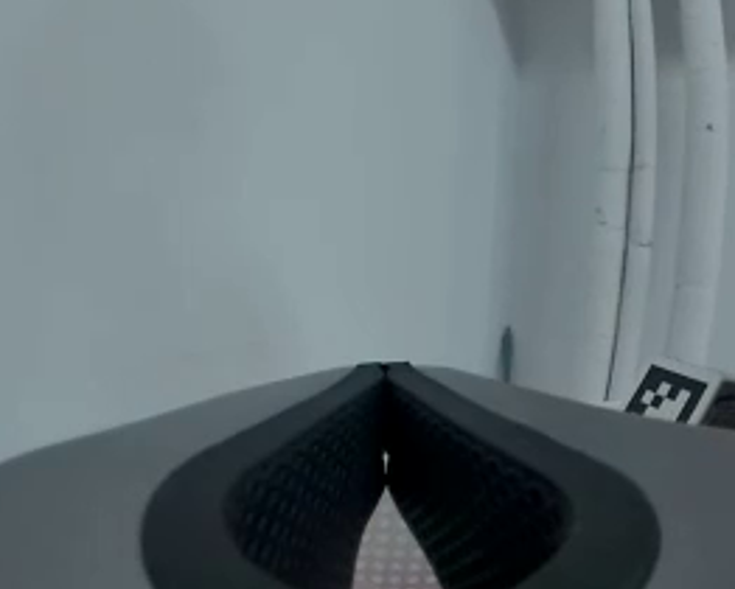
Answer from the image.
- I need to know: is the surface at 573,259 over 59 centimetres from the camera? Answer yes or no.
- Yes.
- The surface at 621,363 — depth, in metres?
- 0.862 metres.
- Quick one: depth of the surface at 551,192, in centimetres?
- 110.4 centimetres.
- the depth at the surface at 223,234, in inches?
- 19.2 inches.
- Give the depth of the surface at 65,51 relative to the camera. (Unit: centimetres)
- 29.9 centimetres.
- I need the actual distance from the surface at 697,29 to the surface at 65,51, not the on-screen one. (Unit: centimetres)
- 104.0 centimetres.
